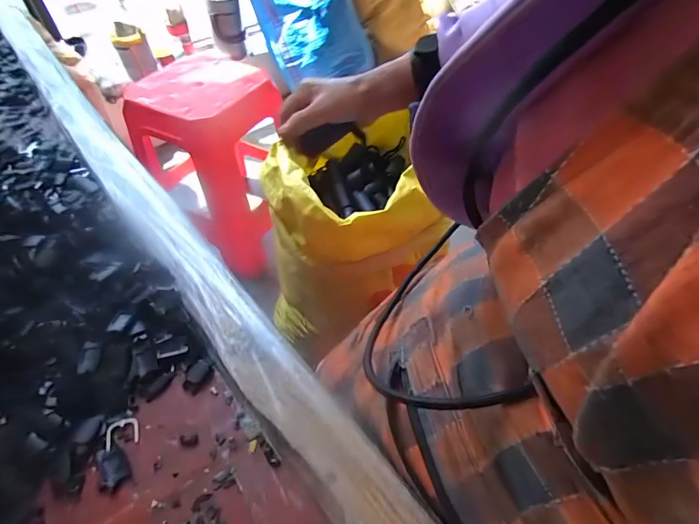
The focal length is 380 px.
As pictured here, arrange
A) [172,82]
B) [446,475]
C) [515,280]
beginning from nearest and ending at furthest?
1. [515,280]
2. [446,475]
3. [172,82]

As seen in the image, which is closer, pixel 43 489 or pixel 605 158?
pixel 605 158

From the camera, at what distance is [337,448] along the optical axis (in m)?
0.225

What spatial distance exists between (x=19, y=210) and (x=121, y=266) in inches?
5.57

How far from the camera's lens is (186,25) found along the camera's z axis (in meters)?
1.651

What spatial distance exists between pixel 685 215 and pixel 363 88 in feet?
1.082

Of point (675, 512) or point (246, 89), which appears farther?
point (246, 89)

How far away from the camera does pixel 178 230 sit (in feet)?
1.122

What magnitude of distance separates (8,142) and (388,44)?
187.3 centimetres

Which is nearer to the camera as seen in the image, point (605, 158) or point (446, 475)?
point (605, 158)

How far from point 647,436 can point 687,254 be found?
52 mm

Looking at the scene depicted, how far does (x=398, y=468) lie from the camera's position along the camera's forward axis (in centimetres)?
22.6

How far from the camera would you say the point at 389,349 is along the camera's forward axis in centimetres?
27.3

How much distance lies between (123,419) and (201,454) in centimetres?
5.9

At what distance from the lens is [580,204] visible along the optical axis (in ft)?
0.386

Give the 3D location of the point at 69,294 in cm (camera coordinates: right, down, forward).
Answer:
(-21.6, 2.5, 29.6)

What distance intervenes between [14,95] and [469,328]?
65.8 centimetres

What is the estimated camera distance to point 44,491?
0.224m

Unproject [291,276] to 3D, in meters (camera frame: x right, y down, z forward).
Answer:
(-0.116, 0.029, 0.773)

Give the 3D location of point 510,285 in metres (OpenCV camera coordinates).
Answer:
(0.063, 0.009, 0.150)

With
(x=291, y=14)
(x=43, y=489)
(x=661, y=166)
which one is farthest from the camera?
(x=291, y=14)

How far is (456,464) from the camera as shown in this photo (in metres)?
0.201

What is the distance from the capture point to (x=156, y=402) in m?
0.259
